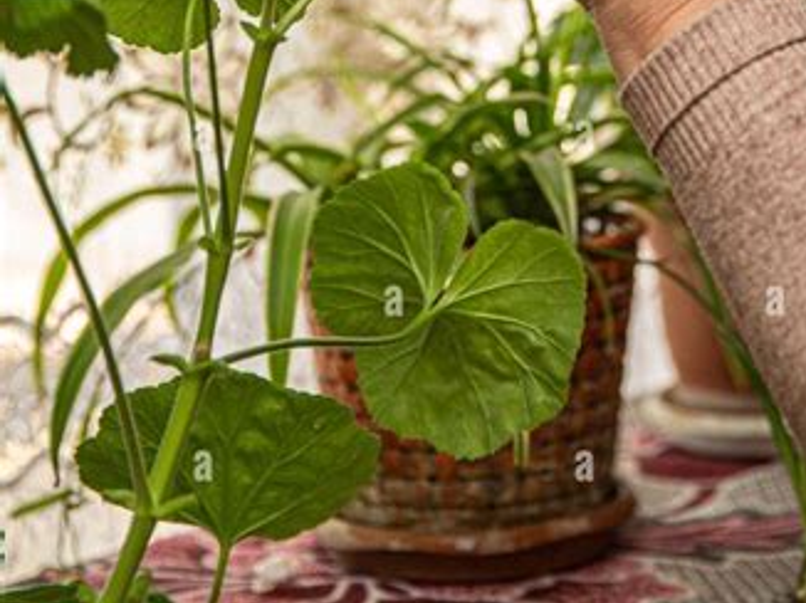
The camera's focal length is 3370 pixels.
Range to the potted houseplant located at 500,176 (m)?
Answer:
I'd say 1.65 m.
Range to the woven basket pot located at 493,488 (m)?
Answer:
I'd say 1.60 m.
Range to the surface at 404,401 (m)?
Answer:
I'd say 1.16 m.
